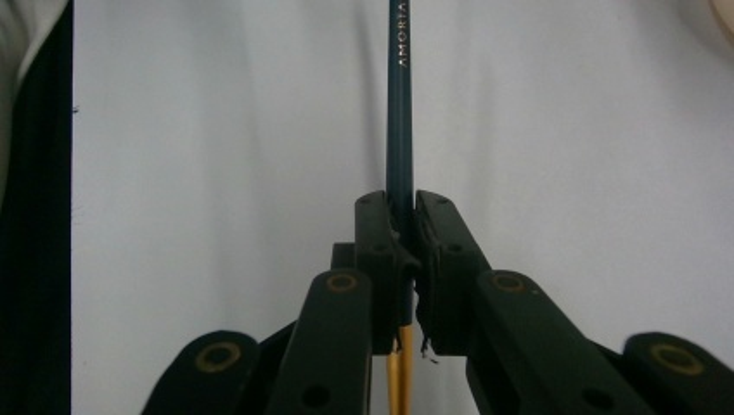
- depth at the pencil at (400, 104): 3.9 inches.
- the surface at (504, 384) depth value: 2.5 inches.
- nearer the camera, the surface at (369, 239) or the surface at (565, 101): The surface at (369, 239).
